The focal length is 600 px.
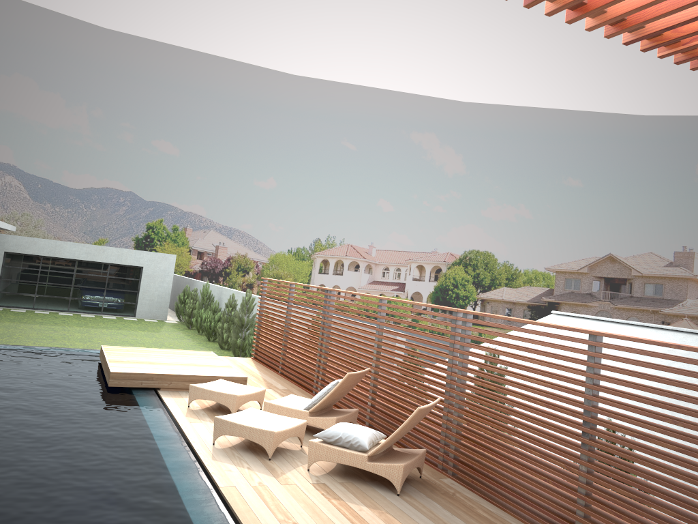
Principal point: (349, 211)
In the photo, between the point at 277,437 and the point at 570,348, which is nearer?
the point at 570,348

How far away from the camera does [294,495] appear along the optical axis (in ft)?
17.3

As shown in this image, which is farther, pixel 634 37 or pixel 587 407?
pixel 587 407

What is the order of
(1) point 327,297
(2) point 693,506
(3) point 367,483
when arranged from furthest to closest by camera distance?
(1) point 327,297 > (3) point 367,483 > (2) point 693,506

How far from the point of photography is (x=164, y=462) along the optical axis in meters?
5.76

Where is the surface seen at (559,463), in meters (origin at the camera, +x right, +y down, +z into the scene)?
(1.75, 2.09, 5.00)

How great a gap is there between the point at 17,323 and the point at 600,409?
1889 cm

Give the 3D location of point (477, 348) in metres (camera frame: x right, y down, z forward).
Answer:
(1.32, 1.40, 6.18)

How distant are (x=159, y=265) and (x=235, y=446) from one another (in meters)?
20.2

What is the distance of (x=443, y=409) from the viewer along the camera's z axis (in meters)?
6.60

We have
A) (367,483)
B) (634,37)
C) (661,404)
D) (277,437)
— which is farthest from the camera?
(277,437)

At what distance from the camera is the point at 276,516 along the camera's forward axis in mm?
4771

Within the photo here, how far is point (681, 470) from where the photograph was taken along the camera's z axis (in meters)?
4.18

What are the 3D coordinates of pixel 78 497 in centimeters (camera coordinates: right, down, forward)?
(-211, 224, 471)

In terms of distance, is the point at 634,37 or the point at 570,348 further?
the point at 570,348

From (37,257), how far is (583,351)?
23.5m

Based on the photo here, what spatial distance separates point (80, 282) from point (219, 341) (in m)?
9.30

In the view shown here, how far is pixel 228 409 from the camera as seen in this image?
815cm

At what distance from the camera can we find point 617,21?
8.25 ft

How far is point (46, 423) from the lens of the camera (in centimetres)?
656

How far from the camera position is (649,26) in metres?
2.52

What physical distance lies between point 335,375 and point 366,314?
1323mm

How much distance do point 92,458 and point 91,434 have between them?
31.0 inches
